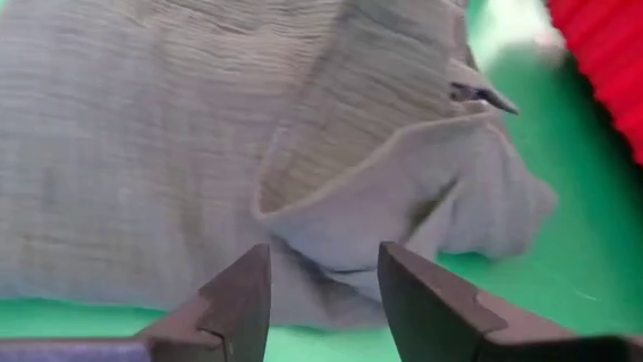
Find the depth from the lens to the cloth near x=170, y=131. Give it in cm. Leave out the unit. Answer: 17.1
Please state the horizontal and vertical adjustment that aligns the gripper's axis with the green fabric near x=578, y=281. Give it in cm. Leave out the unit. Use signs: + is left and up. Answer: (-18.7, -8.0)
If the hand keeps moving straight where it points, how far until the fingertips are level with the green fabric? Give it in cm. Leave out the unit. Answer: 11.6
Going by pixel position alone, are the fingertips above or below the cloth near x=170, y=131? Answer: below
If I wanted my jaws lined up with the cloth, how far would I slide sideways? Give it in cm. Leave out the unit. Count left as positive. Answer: 6.5
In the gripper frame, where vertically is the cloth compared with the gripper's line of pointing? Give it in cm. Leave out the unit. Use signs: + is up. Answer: 2.7
